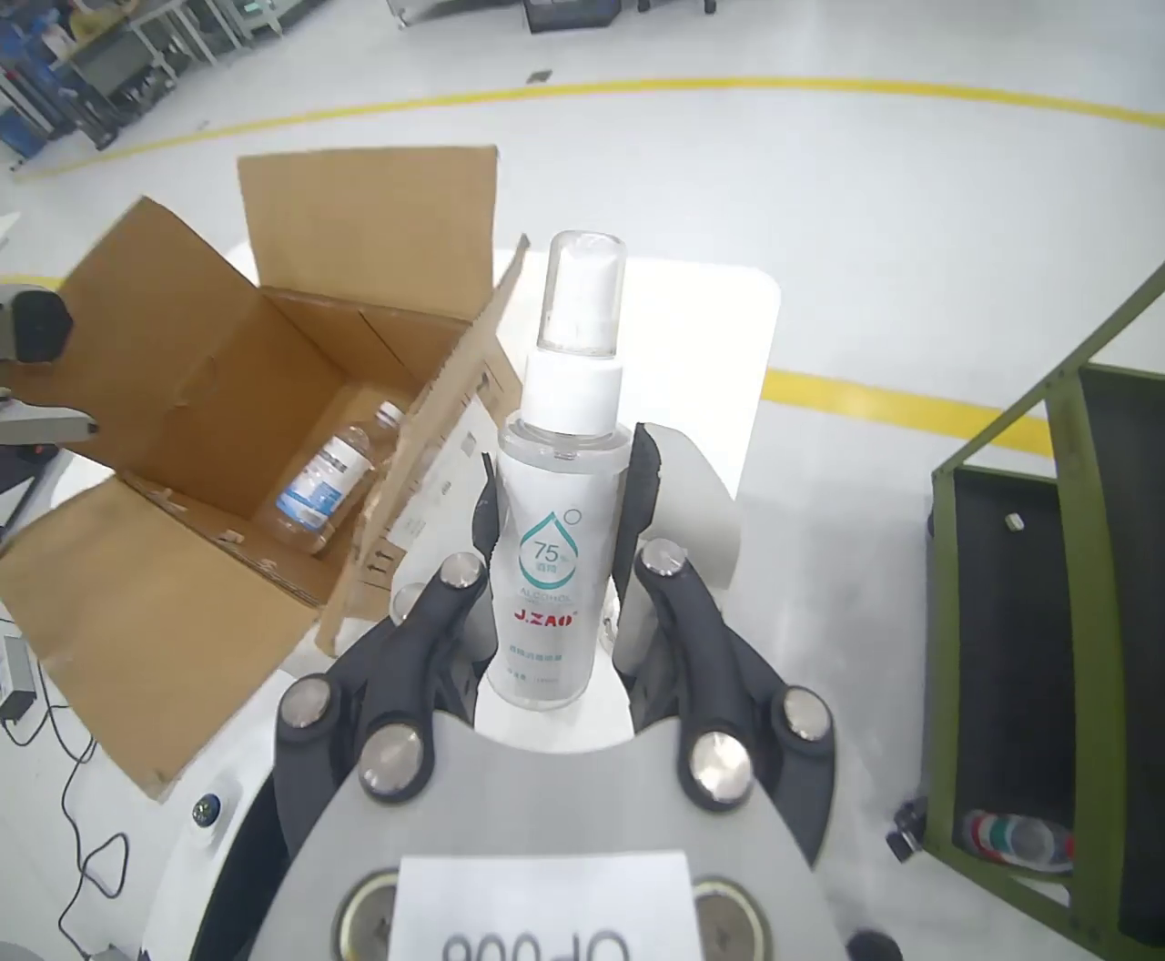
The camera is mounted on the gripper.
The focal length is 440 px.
Edge to edge, the spray bottle spans 1.3 inches.
Comparing how far the spray bottle and the box at 151,595 are from the camera, the nearer is the spray bottle.
The estimated length of the spray bottle is 5.4 inches.
The Euclidean distance from the box at 151,595 to the spray bottle at 564,451 measures 13.7 inches.
